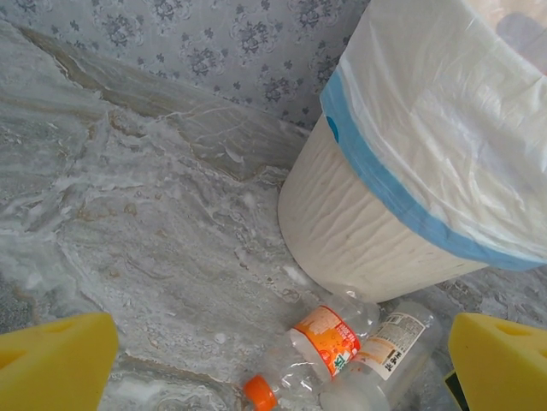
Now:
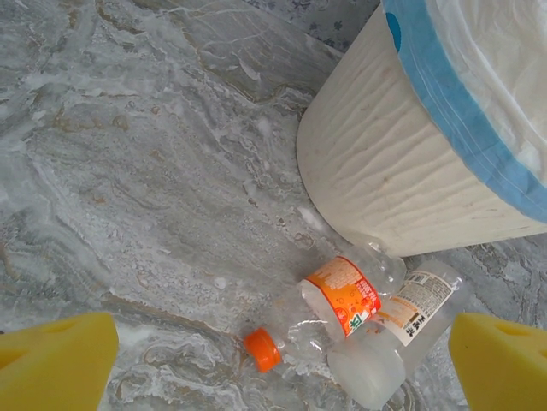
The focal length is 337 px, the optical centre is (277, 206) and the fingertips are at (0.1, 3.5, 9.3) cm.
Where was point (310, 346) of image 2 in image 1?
[301, 386]
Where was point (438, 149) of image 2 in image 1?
[378, 210]
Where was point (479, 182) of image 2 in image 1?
[413, 233]
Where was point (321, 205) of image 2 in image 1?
[303, 262]
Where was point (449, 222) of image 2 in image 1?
[404, 266]
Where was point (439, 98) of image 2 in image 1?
[370, 175]
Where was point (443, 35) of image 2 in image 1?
[363, 132]
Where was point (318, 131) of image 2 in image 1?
[293, 201]
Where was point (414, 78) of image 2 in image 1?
[351, 161]
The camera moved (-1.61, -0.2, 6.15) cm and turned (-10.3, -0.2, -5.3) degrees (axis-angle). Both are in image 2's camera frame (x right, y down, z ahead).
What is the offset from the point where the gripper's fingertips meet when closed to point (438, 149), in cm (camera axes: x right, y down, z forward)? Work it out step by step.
In image 1: (378, 210)
Lens distortion: small
Corrected for the turn = (378, 210) rotated by (10.3, 0.2, 5.3) degrees = (382, 159)
Parallax in x = 382 - 438 = -56 px
Pixels from centre = 382 - 277 = 105 px
Depth = (focal length * move right - pixels from centre * move ahead) / parallax = (337 * (-1.61) - 105 * 6.15) / (-56) = (-542.57 - 645.75) / (-56) = -1188.32 / (-56) = 21.2 cm
Right of the camera = (x - centre x) * depth / focal length = (438 - 277) * 21.2 / 337 = 10.1 cm
Down from the camera = (y - centre y) * depth / focal length = (149 - 206) * 21.2 / 337 = -3.6 cm
From the fingertips = (right, down, depth) - fingertips = (10.1, -3.6, 21.2) - (0.1, 3.5, 9.3) = (10.0, -7.1, 11.9) cm
Between the fingers? no
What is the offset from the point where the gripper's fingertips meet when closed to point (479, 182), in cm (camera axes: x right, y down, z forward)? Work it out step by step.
In image 1: (413, 233)
Lens distortion: small
Corrected for the turn = (413, 233) rotated by (10.3, 0.2, 5.3) degrees = (414, 185)
Parallax in x = 414 - 479 = -65 px
Pixels from centre = 414 - 277 = 137 px
Depth = (focal length * move right - pixels from centre * move ahead) / parallax = (337 * (-1.61) - 137 * 6.15) / (-65) = (-542.57 - 842.55) / (-65) = -1385.12 / (-65) = 21.3 cm
Right of the camera: about 12.9 cm
Down from the camera: about -1.5 cm
From the fingertips = (right, down, depth) - fingertips = (12.9, -1.5, 21.3) - (0.1, 3.5, 9.3) = (12.8, -5.0, 12.0) cm
Between the fingers? no
